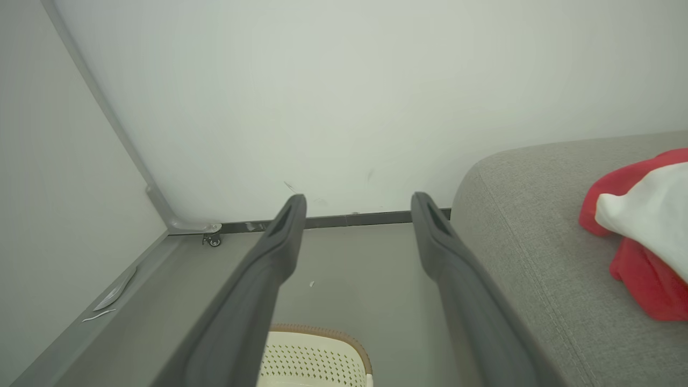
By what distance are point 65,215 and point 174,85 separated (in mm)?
436

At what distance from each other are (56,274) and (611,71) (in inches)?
53.95

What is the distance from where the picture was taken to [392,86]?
635mm

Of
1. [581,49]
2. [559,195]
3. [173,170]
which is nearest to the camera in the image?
[559,195]

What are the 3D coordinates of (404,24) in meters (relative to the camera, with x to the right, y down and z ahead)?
(0.129, -0.356, 0.562)

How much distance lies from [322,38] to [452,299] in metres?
0.655

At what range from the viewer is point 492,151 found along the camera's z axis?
0.686 meters

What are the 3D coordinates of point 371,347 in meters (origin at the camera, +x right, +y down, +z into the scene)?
(0.056, 0.329, 0.553)

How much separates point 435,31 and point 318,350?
67.2 centimetres

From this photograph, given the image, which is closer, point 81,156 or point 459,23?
point 459,23

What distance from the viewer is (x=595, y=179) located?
312 mm

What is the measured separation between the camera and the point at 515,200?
0.339m

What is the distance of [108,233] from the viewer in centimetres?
74.5

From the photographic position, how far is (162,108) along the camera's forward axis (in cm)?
75.1

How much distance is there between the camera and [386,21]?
1.846 ft

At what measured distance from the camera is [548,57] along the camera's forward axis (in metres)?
0.552

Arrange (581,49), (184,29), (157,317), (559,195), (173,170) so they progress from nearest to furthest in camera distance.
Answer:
(559,195)
(581,49)
(184,29)
(157,317)
(173,170)

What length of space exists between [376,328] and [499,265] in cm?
36.7

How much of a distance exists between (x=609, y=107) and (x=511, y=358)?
0.814 metres

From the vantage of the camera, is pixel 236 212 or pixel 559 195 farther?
pixel 236 212

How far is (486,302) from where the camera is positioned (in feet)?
0.213

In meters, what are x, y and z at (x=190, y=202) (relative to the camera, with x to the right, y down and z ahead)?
(-0.545, 0.040, 0.928)

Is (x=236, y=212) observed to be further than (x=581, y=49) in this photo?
Yes
